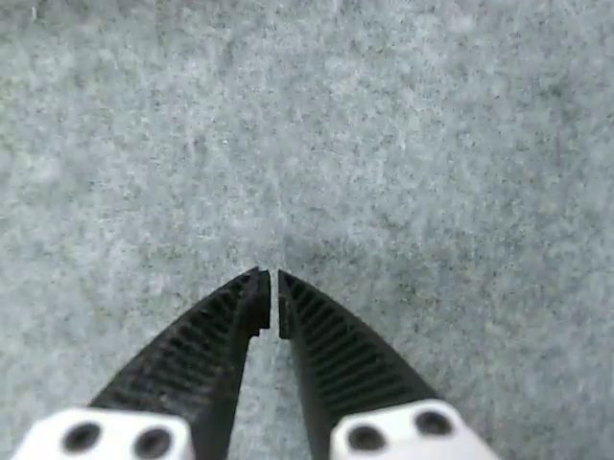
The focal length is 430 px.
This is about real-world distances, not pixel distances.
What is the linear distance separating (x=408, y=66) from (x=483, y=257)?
7.0 cm

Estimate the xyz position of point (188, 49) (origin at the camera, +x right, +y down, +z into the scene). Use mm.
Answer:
(-39, -60, 150)

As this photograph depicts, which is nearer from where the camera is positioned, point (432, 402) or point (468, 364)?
point (432, 402)

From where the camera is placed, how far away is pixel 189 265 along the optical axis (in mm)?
143

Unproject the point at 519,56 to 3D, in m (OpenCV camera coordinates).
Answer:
(0.076, -0.059, 0.153)

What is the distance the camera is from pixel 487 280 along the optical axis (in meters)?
0.146

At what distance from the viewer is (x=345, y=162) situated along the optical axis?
14.8cm

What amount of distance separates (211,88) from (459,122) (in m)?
0.086

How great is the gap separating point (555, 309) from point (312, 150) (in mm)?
97

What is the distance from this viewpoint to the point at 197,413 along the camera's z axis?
0.274ft

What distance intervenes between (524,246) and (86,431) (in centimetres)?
13.6

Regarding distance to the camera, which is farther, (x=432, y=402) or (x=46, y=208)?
(x=46, y=208)

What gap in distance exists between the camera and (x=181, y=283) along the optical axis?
0.143 meters

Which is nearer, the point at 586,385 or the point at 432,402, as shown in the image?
the point at 432,402

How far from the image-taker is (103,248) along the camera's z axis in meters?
0.144

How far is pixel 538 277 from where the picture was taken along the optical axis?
147 mm

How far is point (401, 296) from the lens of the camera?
0.144 meters

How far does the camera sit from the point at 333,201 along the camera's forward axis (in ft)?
0.481

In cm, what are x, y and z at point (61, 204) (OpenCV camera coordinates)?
(-7.9, -0.7, 14.5)

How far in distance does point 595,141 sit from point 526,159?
0.026 meters

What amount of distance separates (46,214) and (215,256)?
0.057 metres
